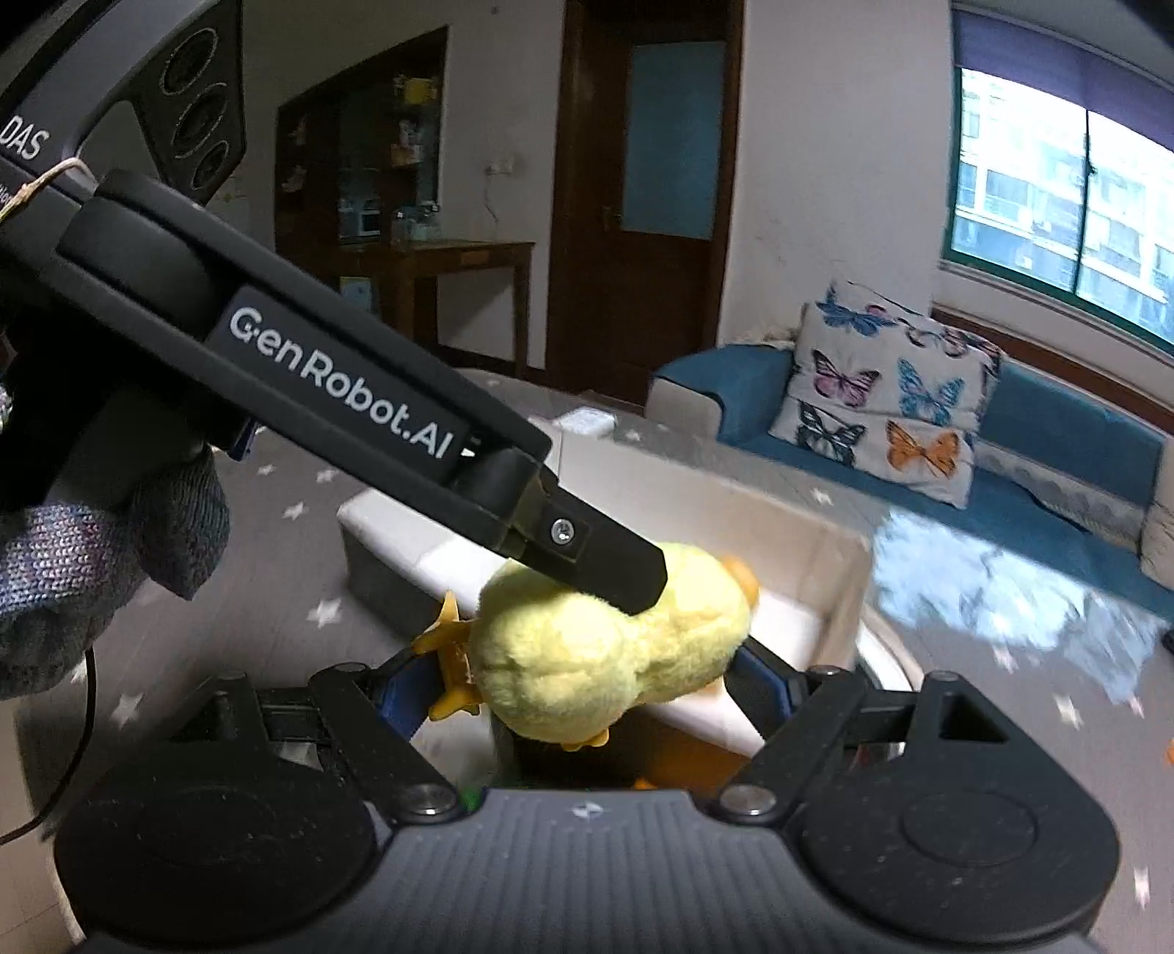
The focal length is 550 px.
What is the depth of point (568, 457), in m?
0.422
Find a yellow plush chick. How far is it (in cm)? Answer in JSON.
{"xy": [560, 664], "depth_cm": 10.9}
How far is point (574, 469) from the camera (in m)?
0.422
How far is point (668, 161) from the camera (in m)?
2.062
